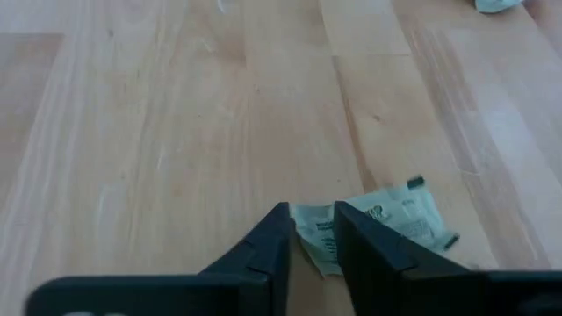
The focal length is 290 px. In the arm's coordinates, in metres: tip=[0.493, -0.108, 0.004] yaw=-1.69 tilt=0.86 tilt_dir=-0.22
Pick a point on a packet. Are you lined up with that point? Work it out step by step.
Packet: at (317, 239)
Spot straight below the gripper: (307, 213)
Gap right in the picture ≈ 0.003 m
Gap up in the picture ≈ -0.010 m
Picture right, in the arm's axes = (cos(yaw), sin(yaw)) = (cos(-1.69), sin(-1.69)) = (-0.119, -0.993)
Picture up, in the arm's axes = (-sin(yaw), cos(yaw)) = (0.993, -0.119)
Move = gap right × picture right + gap up × picture up = 0.003 × (-0.119, -0.993) + (-0.010) × (0.993, -0.119) = (-0.010, -0.002) m
New position = tip + move = (0.493, -0.108) + (-0.010, -0.002) = (0.483, -0.110) m
Length of the move = √((-0.010)² + (-0.002)²) = 0.010 m
Lined up (within 0.02 m)? 0.010 < 0.02, so yes
